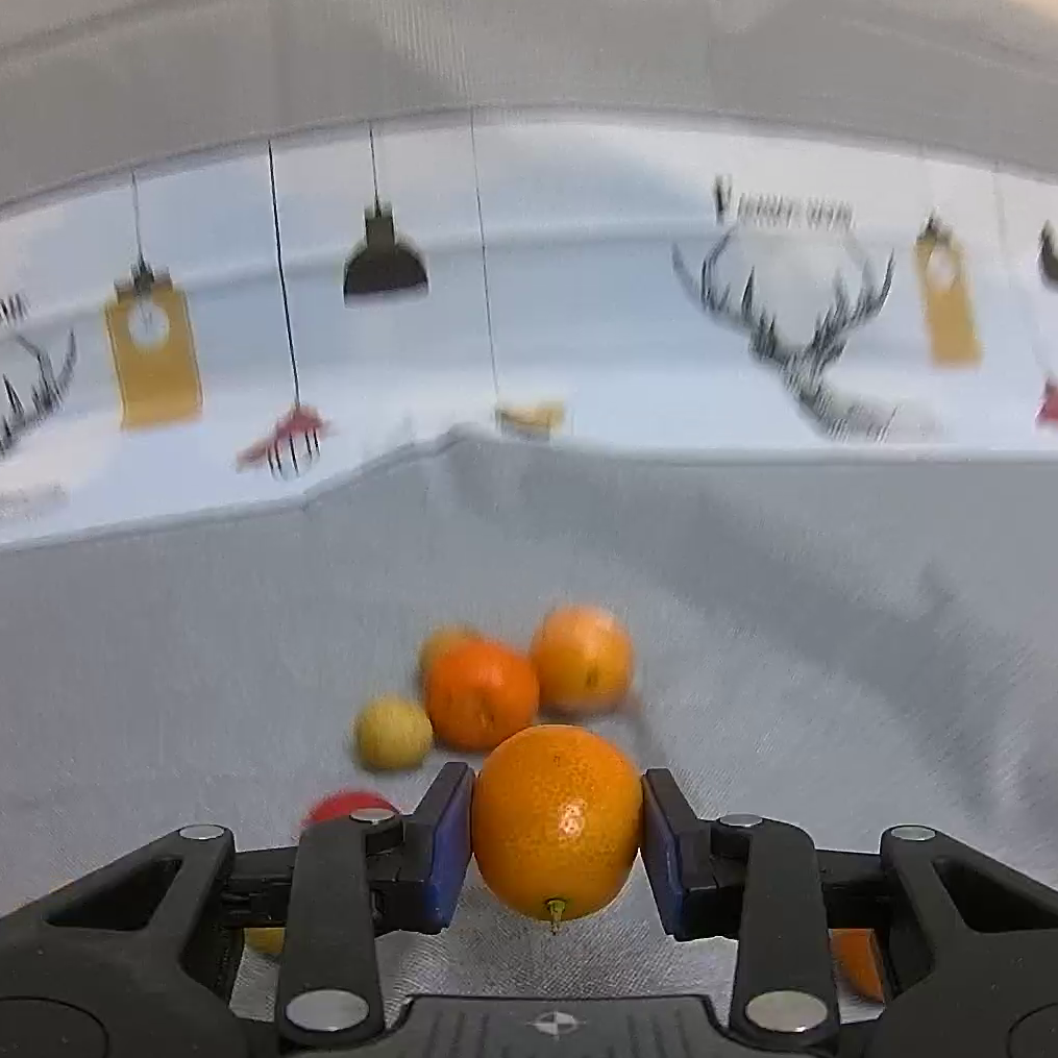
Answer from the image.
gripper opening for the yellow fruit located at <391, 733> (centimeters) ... 2.6
